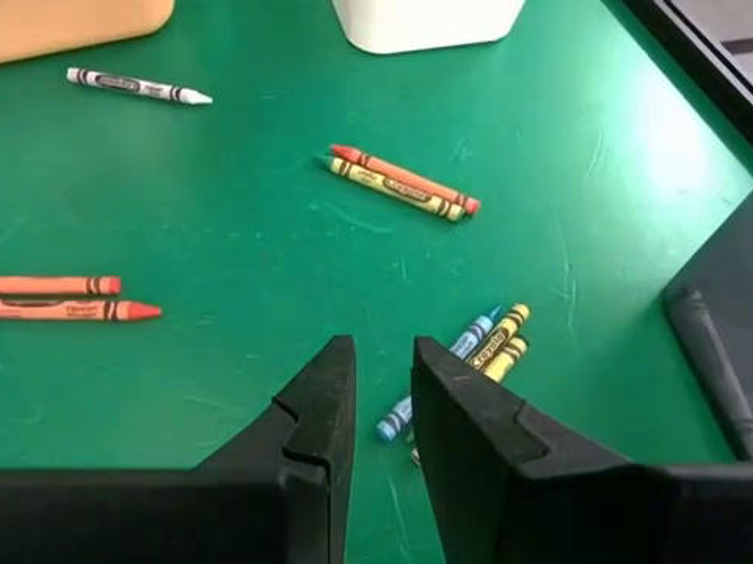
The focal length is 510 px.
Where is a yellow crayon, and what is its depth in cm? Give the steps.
Position in the image: (366, 177)
Edge pixels: (323, 161), (462, 215)
Apparent size = √((462 − 323)² + (215 − 161)²) = 149 px
Physical size ≈ 8.4 cm
Distance = focal length × physical size ÷ apparent size = 510 × 8.4 ÷ 149 = 28.8 cm
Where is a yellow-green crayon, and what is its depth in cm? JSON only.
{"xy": [509, 354], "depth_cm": 23.9}
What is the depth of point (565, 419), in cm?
23.3
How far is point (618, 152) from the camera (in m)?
0.318
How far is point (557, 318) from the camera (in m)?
0.258
